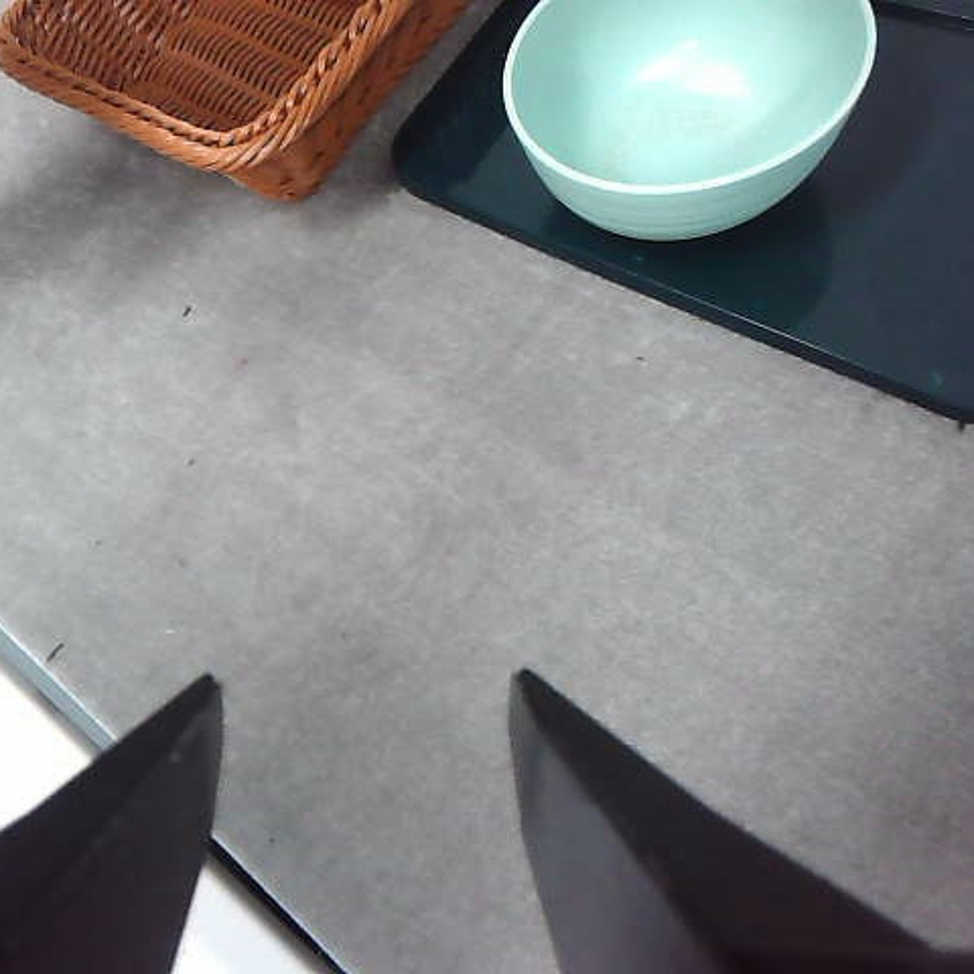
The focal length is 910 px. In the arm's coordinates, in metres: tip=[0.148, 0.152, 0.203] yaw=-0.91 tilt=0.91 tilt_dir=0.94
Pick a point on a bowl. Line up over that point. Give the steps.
Bowl: pixel (686, 112)
Spot straight below the gripper: (562, 857)
Gap right in the picture ~ 0.077 m
Gap up in the picture ~ 0.276 m
Picture right, in the arm's axes = (cos(yaw), sin(yaw)) = (cos(-0.91), sin(-0.91)) = (0.614, -0.790)
Picture up, in the arm's axes = (-sin(yaw), cos(yaw)) = (0.790, 0.614)
Move = gap right * picture right + gap up * picture up = 0.077 * (0.614, -0.790) + 0.276 * (0.790, 0.614) = (0.265, 0.109) m
Target = tip + move = (0.148, 0.152) + (0.265, 0.109) = (0.413, 0.261) m
Distance to move = sqrt(0.265**2 + 0.109**2) = 0.287 m
Lined up already (within 0.02 m)? 0.287 >= 0.02, so no
